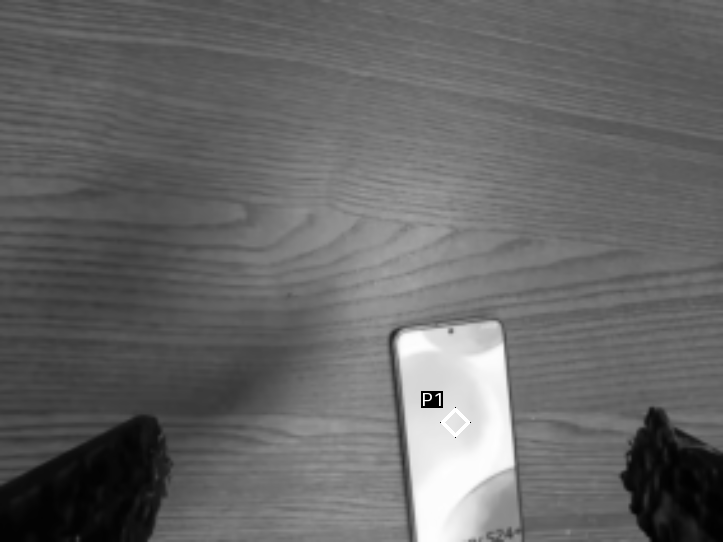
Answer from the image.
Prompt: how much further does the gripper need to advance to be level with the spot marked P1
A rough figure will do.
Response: About 17 cm.

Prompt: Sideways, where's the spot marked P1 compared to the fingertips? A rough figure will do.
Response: It's 3 cm right.

